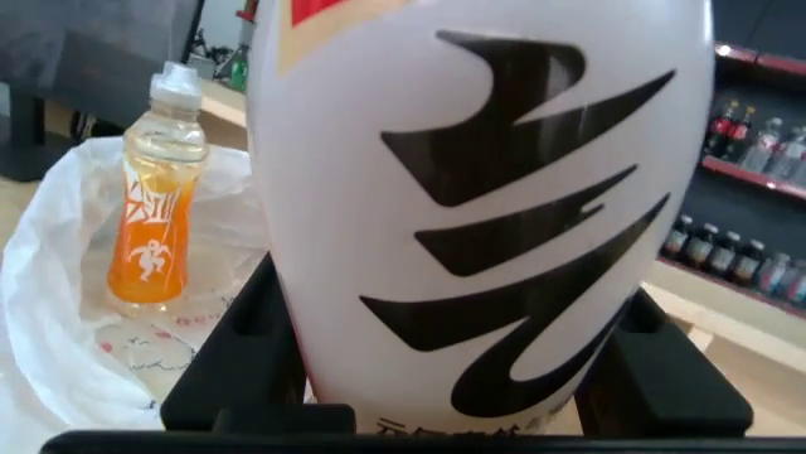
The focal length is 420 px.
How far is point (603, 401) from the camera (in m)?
0.079
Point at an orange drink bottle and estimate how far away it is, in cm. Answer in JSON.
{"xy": [158, 208], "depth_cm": 35.9}
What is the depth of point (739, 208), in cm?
162.4
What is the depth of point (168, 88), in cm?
33.9
